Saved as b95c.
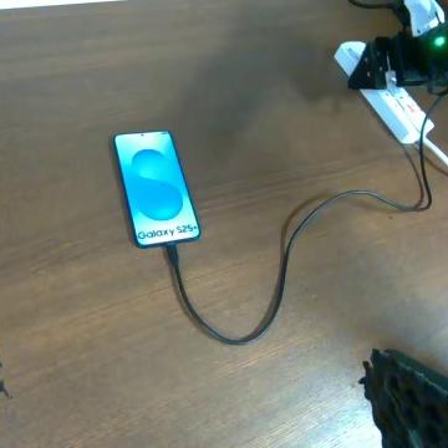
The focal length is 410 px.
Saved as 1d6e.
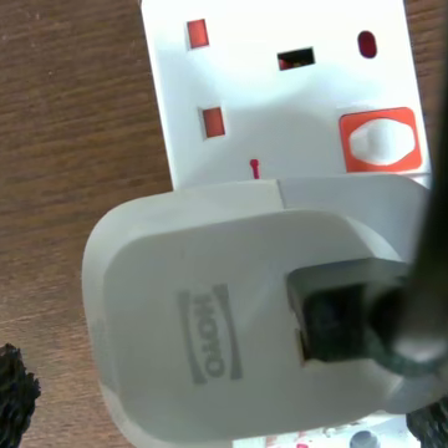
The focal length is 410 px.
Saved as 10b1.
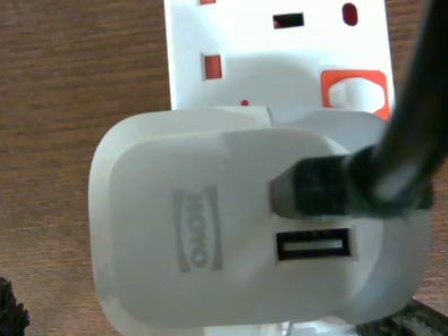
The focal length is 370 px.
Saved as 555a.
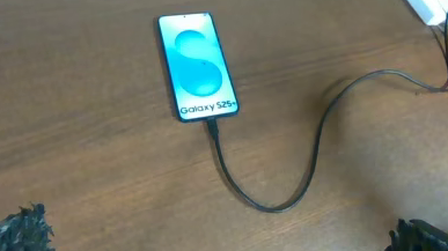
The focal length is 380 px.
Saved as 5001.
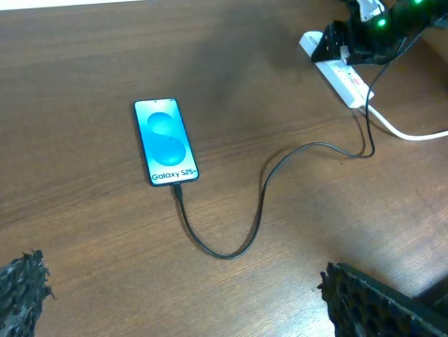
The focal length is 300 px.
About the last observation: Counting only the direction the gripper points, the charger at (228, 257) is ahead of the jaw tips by twenty-five centimetres.
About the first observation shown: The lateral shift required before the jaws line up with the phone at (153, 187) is four centimetres left.
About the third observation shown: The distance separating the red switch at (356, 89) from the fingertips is eight centimetres.
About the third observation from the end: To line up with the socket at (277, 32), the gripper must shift right.
